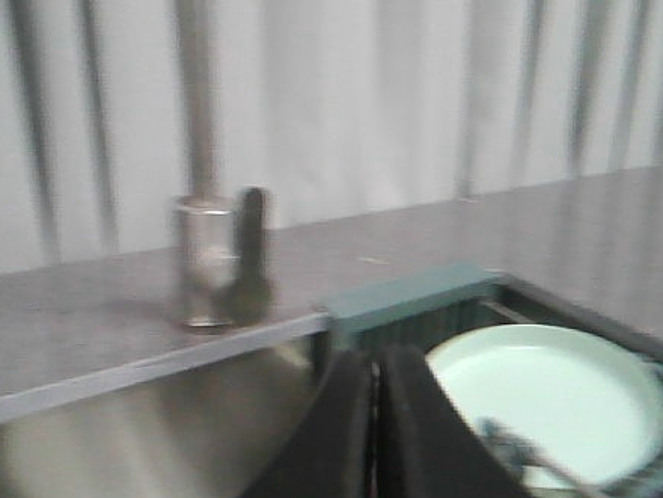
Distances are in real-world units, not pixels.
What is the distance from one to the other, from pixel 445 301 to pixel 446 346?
45 millimetres

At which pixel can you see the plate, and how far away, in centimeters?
(555, 406), 57.3 centimeters

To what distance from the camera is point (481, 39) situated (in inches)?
33.10

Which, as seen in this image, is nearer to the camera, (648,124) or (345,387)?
(345,387)

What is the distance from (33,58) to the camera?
1.857 feet

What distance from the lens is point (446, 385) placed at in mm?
599

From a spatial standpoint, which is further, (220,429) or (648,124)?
(648,124)

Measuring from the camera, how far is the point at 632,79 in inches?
41.36

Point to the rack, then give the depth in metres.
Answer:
[412,296], 0.620 metres

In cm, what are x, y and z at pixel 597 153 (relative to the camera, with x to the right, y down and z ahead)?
(38.4, -13.8, 105.8)

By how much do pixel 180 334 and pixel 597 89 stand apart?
2.382 ft

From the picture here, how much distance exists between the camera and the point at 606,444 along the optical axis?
0.530 m

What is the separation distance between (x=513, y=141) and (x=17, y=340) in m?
0.637

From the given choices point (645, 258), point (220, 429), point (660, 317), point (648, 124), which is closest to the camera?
point (220, 429)

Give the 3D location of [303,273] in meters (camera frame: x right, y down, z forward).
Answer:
(-0.025, 0.022, 0.646)

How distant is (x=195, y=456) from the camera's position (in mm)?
538

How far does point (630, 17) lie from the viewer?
1001mm

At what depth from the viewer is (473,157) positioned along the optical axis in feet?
2.950

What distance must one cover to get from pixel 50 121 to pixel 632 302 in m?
0.507
